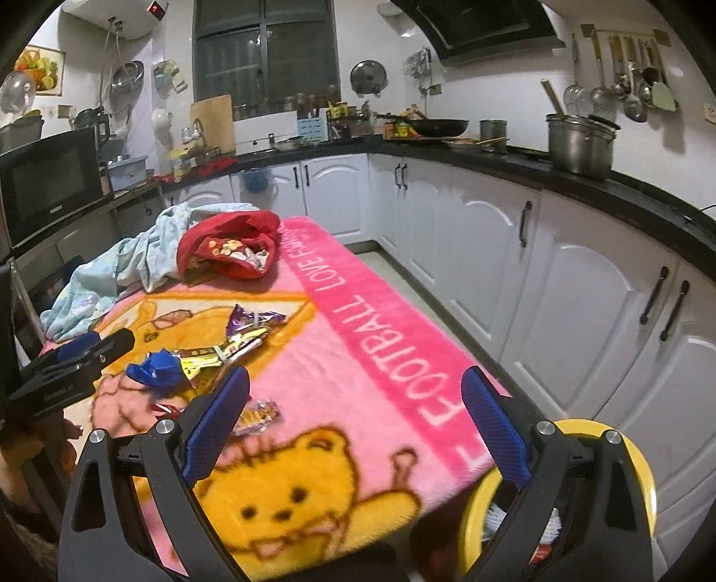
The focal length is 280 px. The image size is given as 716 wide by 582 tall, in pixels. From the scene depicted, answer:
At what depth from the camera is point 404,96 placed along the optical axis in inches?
71.97

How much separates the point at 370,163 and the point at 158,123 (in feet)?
4.814

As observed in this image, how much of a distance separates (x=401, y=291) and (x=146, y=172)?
162.7 centimetres

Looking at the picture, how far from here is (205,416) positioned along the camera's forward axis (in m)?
0.074

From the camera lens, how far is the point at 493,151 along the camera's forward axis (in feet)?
3.008

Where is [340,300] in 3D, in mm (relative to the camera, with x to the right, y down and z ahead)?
(-26, 15, 416)

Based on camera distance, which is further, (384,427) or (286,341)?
(286,341)

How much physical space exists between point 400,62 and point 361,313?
2.293 m

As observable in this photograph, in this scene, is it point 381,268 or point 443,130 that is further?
point 381,268

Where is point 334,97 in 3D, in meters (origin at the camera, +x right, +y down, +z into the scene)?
(-0.177, -1.503, 1.752)

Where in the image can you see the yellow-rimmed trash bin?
[565, 493]

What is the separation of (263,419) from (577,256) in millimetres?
666

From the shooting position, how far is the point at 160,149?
4.433ft

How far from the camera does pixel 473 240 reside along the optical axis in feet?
2.811

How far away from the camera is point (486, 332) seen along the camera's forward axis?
88.9 cm

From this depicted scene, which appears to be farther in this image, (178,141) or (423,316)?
(178,141)

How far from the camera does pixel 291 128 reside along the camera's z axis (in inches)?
69.87

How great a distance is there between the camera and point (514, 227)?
2.164 feet
